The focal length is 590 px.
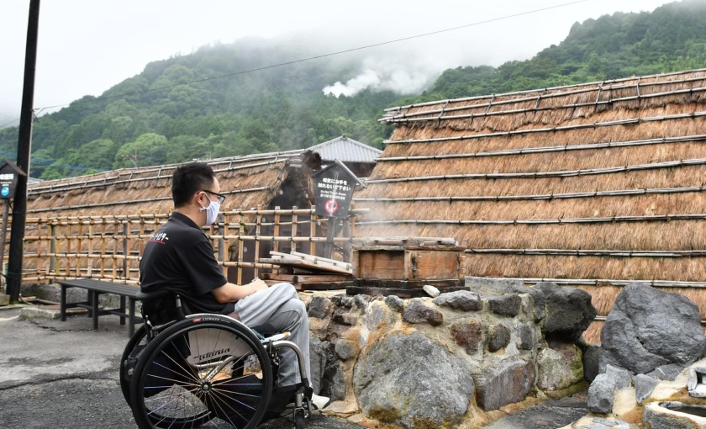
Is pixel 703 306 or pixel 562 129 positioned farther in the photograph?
pixel 562 129

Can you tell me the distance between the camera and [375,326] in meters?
3.24

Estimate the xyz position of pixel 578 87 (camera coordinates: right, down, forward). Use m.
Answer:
(3.40, -1.91, 8.90)

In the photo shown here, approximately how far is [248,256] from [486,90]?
41.5ft

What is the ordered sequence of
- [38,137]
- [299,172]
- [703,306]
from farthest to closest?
[38,137]
[299,172]
[703,306]

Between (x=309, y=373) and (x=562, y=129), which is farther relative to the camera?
(x=562, y=129)

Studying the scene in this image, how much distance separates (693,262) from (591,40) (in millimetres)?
25306

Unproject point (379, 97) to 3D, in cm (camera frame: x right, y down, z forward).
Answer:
(191, -848, 4272)

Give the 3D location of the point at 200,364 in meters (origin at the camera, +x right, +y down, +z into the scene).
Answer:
(-0.65, 0.64, 2.53)

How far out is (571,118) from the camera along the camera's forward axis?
8594mm

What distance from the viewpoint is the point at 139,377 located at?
235cm

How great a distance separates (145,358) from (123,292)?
357 cm

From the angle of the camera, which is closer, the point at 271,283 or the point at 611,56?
the point at 271,283

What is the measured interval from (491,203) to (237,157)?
6.28 m

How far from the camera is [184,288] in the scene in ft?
8.52

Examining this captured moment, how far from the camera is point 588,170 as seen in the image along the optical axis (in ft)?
26.1

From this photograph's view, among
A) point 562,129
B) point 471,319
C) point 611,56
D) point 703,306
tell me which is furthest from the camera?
point 611,56

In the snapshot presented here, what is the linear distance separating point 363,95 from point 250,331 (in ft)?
142

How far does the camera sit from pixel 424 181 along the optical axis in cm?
945

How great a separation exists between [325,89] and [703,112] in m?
51.7

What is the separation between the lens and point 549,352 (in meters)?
3.91

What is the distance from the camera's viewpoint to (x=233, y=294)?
267 cm

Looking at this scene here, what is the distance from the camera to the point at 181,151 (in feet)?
92.0
